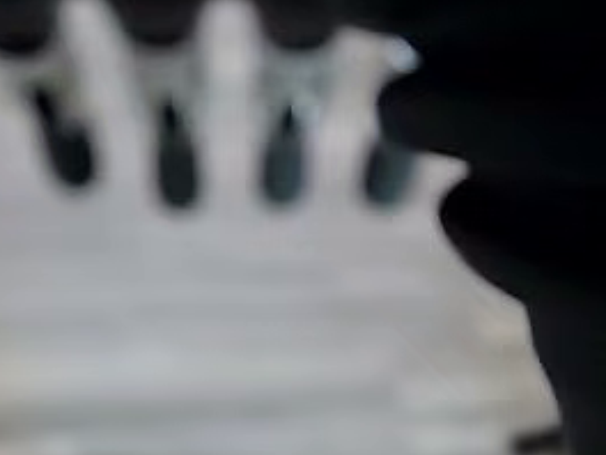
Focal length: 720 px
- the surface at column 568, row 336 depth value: 92 mm
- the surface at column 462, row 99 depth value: 81 mm
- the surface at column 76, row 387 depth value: 595 mm
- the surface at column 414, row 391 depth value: 679 mm
